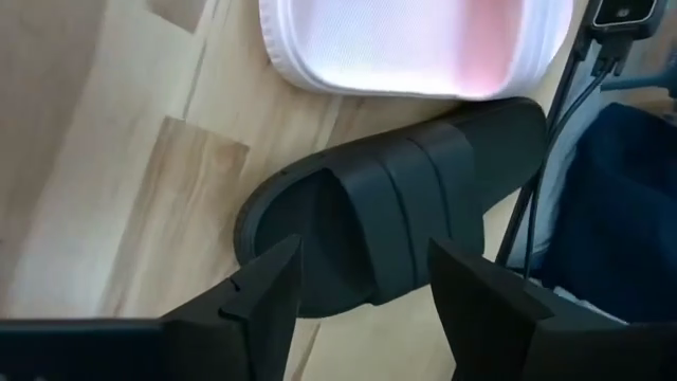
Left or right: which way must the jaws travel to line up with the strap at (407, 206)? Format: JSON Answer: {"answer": "right"}
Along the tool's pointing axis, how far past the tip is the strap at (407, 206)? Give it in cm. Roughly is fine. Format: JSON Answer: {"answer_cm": 9}
